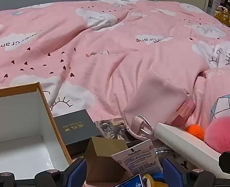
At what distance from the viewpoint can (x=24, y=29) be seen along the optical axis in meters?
0.727

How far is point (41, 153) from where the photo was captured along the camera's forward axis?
35.4 centimetres

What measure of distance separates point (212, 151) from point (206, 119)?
0.383 feet

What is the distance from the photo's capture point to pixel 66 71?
53.0 centimetres

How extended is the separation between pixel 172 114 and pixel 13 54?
0.463 meters

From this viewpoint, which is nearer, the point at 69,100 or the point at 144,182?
the point at 144,182

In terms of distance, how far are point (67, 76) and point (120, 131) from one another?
0.698 feet

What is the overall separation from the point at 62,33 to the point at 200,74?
47.9 cm

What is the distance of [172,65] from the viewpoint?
0.488 m

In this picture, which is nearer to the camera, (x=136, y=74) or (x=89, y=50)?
(x=136, y=74)

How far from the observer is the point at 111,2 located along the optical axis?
1.281 metres

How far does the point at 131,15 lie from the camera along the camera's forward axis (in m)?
1.099

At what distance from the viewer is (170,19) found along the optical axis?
1.127 meters

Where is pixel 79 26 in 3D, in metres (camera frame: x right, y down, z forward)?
(-0.138, -0.259, 0.776)

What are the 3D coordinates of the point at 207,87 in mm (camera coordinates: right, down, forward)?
(189, -15, 406)

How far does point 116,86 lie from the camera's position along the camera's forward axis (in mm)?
484

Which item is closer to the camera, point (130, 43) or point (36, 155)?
point (36, 155)
